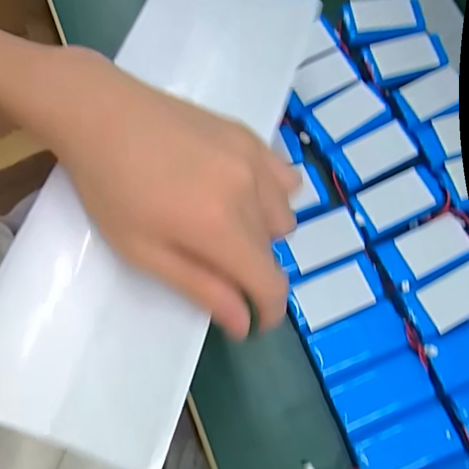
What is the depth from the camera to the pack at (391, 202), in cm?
32.0
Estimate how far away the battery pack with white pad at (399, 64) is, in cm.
34.7
